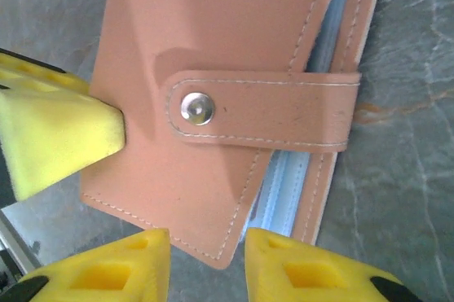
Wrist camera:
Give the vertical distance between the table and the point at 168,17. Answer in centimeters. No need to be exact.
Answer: 3 cm
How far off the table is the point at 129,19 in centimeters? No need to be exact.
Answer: 4 cm
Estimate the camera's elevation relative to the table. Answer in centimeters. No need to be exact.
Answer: 9 cm
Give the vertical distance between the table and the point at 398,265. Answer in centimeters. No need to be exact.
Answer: 0 cm
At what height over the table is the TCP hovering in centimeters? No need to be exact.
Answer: 3 cm
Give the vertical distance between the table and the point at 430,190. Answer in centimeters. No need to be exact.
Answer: 0 cm
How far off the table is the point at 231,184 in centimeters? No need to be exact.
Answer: 2 cm
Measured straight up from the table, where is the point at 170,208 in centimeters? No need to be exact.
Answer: 3 cm
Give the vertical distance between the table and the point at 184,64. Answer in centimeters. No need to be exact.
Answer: 3 cm
